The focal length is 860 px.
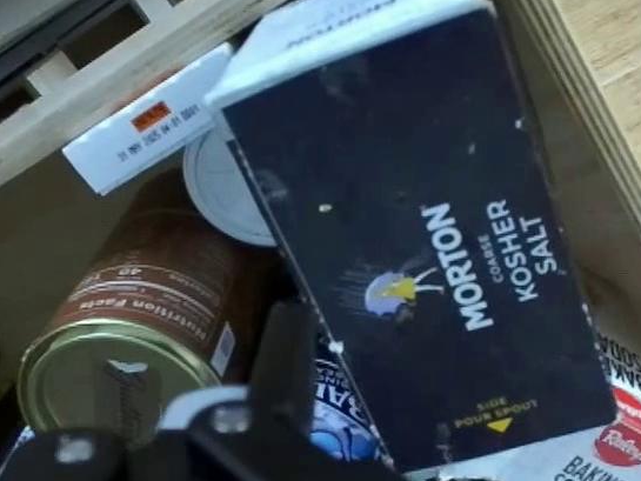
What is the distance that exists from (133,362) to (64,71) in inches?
32.91

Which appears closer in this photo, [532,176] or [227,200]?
[532,176]

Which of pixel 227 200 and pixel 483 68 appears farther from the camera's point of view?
pixel 227 200

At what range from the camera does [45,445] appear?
0.11 metres

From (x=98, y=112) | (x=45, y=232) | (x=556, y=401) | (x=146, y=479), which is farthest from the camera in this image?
(x=45, y=232)

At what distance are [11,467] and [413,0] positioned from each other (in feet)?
0.47

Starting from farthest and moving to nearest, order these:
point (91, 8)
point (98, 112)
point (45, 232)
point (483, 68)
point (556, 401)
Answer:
point (91, 8) → point (45, 232) → point (98, 112) → point (556, 401) → point (483, 68)

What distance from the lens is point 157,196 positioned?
38.5 centimetres

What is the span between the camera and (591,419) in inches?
9.65

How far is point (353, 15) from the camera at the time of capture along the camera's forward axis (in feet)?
0.72

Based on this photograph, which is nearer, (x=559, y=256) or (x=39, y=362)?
(x=559, y=256)

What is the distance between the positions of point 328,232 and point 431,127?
3.9 centimetres

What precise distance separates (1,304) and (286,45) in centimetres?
29.5

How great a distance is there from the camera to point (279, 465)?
0.11 metres

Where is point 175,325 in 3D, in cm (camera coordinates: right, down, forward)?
(-5.0, 3.0, 30.7)

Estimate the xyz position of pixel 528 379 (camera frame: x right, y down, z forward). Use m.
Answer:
(0.059, 0.039, 0.240)

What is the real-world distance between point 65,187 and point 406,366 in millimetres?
241

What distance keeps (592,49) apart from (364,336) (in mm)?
1438

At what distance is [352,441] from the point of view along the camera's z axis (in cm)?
33.1

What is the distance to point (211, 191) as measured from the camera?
35.3 centimetres

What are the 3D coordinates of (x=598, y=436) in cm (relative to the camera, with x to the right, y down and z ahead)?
(10.2, 7.3, 31.1)

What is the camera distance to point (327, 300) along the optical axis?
0.768 feet

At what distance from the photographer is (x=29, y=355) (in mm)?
311
